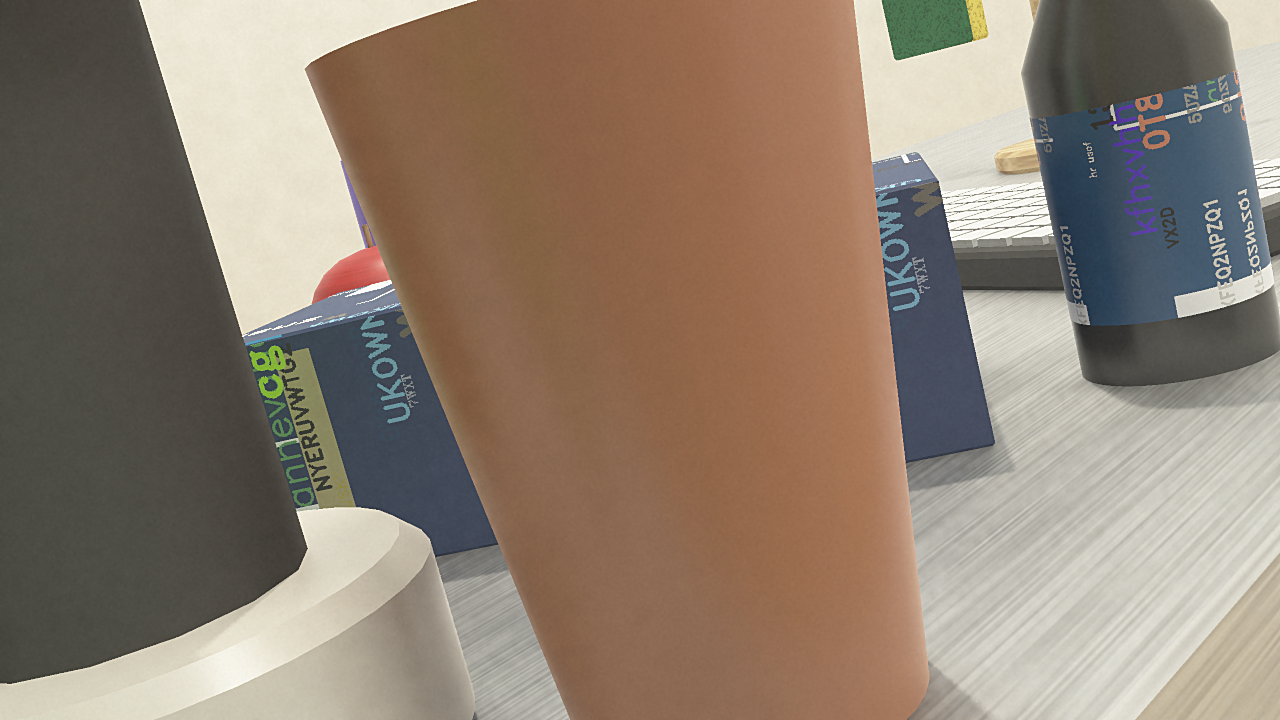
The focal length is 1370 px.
**Hey, which is nearer the camera, the point at column 323, row 14 or the point at column 238, row 478? Answer in a sentence.**
It looks like the point at column 238, row 478 is nearer.

**Hey, which is nearer the camera, the point at column 979, row 26 or the point at column 451, row 673? Answer in a sentence.**
It looks like the point at column 451, row 673 is nearer.

**Hey, which is nearer the camera, the point at column 132, row 483 or the point at column 896, row 267? Answer in a sentence.**
It looks like the point at column 132, row 483 is nearer.

**Are the camera and the point at column 1017, row 18 less than 540 cm apart? (yes/no)**
yes

**Calculate the distance from the point at column 323, row 14 to the point at column 1017, row 18. [cm] Tell me briefly.**
Around 168.1 cm, point to point.

**Give an estimate of the distance between the point at column 132, row 483 and the point at column 238, row 478. [cm] Tell me briefly.**
Roughly 1.7 cm.

**Work out how far the point at column 896, row 267 is from the point at column 979, row 26. [cm] Tell me briefly.**
About 63.2 cm, straight-line.

